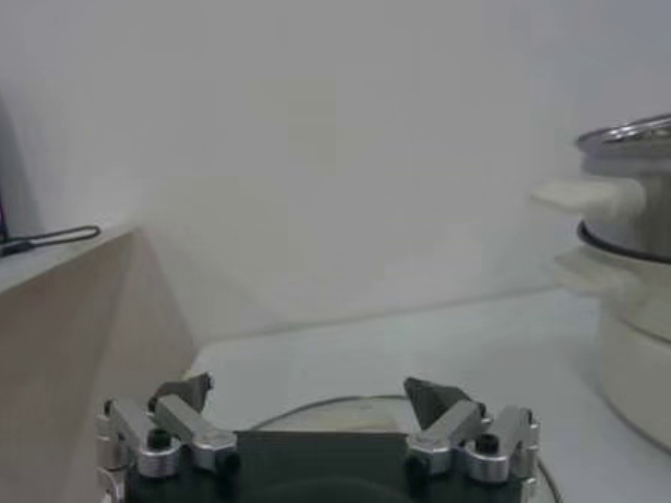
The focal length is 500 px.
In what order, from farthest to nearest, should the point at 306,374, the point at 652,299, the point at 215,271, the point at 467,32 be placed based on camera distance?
the point at 215,271 > the point at 467,32 > the point at 306,374 > the point at 652,299

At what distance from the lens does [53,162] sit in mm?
686

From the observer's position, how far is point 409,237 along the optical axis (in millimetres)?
684

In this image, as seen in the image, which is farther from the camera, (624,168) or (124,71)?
(124,71)

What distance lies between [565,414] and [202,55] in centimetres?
58.2

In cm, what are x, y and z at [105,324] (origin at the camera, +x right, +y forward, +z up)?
(-35.1, 72.6, -11.2)

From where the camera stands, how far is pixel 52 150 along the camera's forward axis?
0.68 metres

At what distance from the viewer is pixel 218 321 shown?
716 mm

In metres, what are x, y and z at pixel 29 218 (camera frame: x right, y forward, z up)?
(-0.455, 0.702, 0.049)

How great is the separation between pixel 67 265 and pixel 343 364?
447 mm

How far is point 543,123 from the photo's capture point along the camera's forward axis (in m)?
0.66

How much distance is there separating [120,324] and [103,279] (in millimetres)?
73

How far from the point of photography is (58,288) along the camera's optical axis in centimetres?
71.9

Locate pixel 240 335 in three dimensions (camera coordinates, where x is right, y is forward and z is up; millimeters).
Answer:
(-140, 715, -122)

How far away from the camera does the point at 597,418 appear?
39.8cm

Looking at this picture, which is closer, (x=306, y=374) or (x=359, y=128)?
(x=306, y=374)

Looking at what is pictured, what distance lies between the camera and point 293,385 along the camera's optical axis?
536 mm

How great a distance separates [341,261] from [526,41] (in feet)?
1.16

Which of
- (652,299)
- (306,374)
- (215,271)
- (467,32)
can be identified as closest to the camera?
(652,299)

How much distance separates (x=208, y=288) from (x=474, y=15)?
1.625ft

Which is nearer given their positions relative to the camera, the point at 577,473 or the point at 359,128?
the point at 577,473

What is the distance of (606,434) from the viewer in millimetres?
379

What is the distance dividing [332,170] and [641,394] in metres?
0.43
